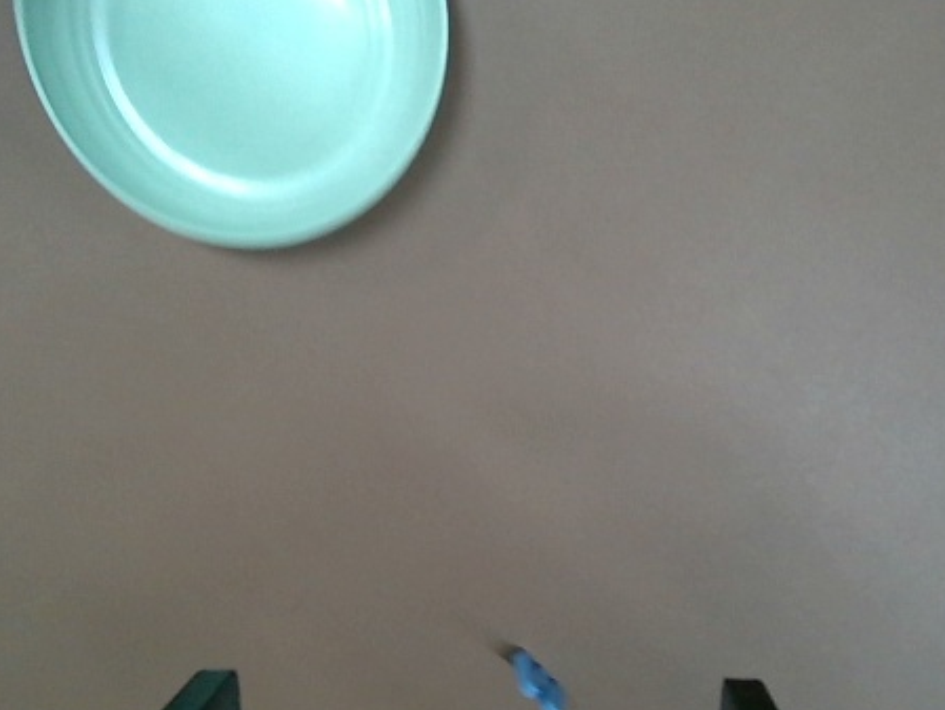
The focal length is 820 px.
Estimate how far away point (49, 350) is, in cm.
44.3
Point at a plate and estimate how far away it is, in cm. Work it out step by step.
Location: (234, 51)
Edges: (30, 71), (443, 71)
Span in pixels = 443 - 30 = 413 px
True span ~ 19.5 cm
Depth = focal length * true span / span in pixels = 820 * 19.5 / 413 = 38.7 cm
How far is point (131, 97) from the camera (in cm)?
40.0
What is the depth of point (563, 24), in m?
0.401
